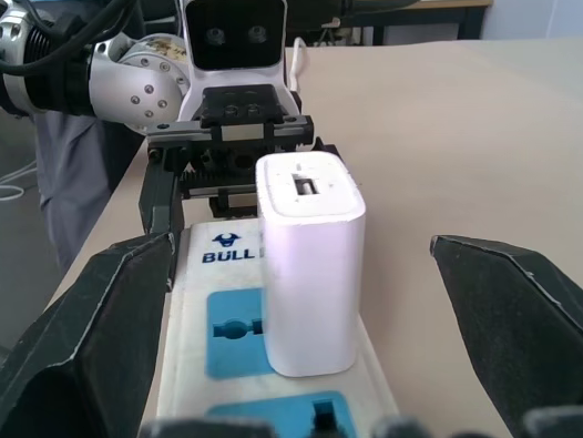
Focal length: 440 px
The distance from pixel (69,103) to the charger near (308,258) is twenty-six centimetres.
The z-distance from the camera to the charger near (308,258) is ten centimetres.
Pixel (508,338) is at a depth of eight centimetres.
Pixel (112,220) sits twenty-seven centimetres from the camera.
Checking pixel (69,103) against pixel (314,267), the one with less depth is pixel (314,267).
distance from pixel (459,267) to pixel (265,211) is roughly four centimetres
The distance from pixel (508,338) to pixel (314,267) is four centimetres.
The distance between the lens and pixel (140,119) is twenty-nine centimetres.
